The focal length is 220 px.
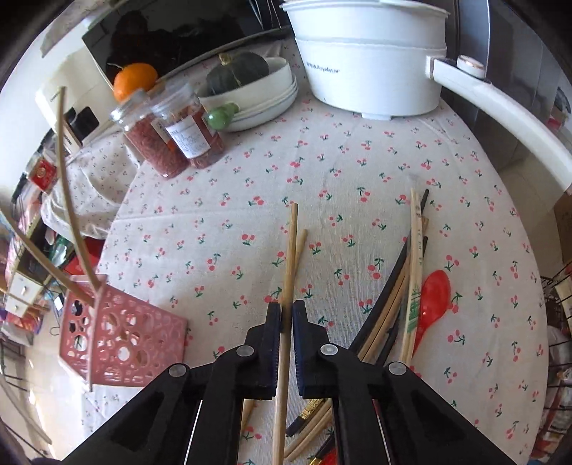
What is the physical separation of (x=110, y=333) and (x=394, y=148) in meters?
0.319

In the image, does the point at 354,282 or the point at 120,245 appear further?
the point at 120,245

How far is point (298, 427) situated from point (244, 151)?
12.18 inches

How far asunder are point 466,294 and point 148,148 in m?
0.395

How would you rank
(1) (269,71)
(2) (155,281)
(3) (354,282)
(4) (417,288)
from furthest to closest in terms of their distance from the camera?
(1) (269,71), (2) (155,281), (3) (354,282), (4) (417,288)

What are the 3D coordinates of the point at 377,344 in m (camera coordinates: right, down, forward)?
(0.064, 0.067, 0.139)

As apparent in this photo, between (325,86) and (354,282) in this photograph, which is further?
(325,86)

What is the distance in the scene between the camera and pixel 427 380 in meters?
0.117

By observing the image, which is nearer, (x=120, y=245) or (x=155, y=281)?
(x=155, y=281)

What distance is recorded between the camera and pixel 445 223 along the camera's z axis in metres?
0.166

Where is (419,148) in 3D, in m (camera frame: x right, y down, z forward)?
(0.158, -0.123, 0.209)

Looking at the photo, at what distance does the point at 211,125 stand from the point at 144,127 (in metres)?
0.096

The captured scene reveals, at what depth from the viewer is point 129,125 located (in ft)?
0.645

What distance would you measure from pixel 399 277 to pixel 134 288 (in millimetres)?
286

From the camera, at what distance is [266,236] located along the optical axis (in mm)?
206

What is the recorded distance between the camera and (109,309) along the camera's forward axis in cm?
10.4

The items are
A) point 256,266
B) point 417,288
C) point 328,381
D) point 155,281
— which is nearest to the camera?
point 328,381

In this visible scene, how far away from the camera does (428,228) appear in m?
0.170

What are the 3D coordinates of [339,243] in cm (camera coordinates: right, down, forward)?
(4.5, -0.7, 18.6)

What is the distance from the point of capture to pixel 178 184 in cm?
27.9

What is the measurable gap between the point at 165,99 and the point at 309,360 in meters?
0.293

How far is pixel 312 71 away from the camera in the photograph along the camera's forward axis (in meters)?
0.227

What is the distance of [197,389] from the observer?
0.064 metres
